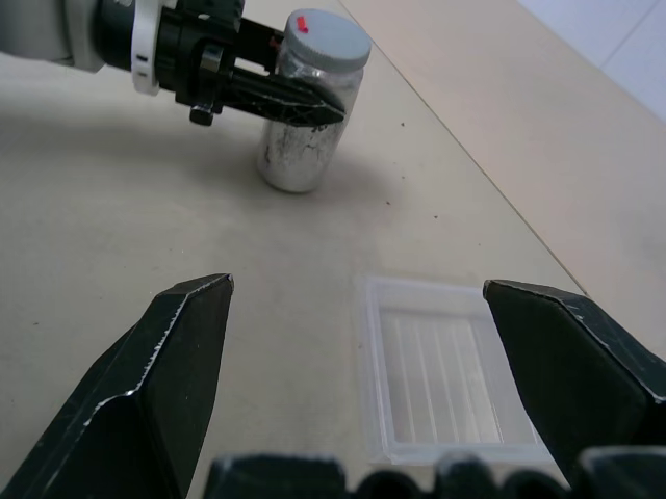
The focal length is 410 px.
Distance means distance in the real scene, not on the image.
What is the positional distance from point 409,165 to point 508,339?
10.97 inches

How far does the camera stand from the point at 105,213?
0.812 feet

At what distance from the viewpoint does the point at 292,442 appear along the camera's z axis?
199 mm

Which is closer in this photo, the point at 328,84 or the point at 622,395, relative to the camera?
the point at 622,395

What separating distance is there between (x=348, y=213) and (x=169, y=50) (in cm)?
15.3

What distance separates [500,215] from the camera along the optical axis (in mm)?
351

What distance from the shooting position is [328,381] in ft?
0.733

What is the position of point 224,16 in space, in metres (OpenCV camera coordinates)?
(-0.053, -0.121, 0.213)

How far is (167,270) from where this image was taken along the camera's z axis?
0.777 feet

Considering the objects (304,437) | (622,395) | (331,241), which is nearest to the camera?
(622,395)

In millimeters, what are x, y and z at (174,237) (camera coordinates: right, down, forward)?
(-93, -6, 251)

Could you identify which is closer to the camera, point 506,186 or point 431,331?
point 431,331

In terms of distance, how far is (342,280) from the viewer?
0.265m

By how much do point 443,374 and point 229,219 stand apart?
0.166m

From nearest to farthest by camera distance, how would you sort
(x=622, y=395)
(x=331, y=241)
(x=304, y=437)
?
(x=622, y=395) < (x=304, y=437) < (x=331, y=241)

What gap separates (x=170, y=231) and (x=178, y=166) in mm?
56

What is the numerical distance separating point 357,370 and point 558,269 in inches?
7.89

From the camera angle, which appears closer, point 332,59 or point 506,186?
point 332,59

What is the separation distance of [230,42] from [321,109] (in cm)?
5.9

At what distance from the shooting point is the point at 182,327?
0.070 meters

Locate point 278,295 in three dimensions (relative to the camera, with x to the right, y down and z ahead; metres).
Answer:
(-0.029, 0.029, 0.246)

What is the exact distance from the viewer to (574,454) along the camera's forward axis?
0.228ft

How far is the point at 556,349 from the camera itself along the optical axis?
0.246 ft
